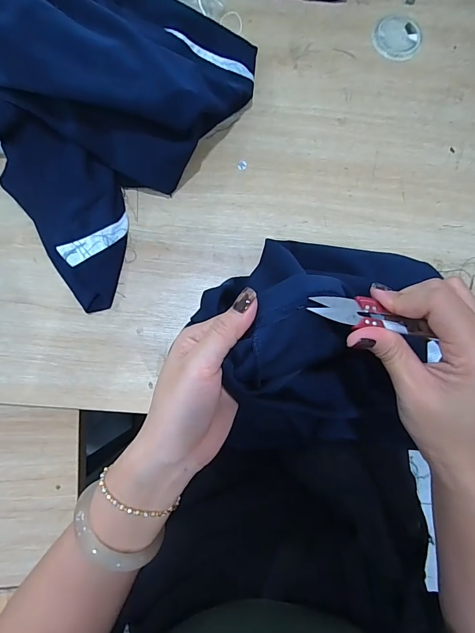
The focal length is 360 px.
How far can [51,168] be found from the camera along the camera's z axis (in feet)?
1.244

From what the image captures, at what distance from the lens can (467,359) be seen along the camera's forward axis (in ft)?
0.662

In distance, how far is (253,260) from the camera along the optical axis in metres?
0.427

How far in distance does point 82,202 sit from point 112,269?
0.078m

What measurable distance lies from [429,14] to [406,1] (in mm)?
34

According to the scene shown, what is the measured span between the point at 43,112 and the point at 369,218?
0.365m

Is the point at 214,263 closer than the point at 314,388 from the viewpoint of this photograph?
No

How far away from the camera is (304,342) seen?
24.4 cm

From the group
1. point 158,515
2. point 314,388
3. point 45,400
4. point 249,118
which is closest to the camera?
point 158,515

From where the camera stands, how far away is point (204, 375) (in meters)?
0.223

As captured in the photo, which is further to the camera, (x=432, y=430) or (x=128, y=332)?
(x=128, y=332)

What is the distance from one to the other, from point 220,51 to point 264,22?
0.092m

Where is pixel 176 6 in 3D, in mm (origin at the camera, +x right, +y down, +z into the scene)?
(-71, -359, 422)

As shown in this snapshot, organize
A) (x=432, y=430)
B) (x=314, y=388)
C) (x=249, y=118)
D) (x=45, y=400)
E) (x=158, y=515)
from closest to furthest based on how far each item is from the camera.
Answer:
(x=432, y=430) < (x=158, y=515) < (x=314, y=388) < (x=45, y=400) < (x=249, y=118)

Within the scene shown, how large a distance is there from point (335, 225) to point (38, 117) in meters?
0.332

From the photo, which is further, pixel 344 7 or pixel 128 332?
pixel 344 7

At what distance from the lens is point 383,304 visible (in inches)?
9.06

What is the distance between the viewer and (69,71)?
32.5cm

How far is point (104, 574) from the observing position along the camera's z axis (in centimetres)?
25.5

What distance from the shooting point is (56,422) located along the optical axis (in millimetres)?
431

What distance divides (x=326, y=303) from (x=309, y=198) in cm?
25.2

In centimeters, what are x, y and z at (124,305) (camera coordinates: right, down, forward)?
(-12.9, -1.2, 41.3)

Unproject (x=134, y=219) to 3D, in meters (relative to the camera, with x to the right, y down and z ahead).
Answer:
(-0.121, -0.114, 0.427)
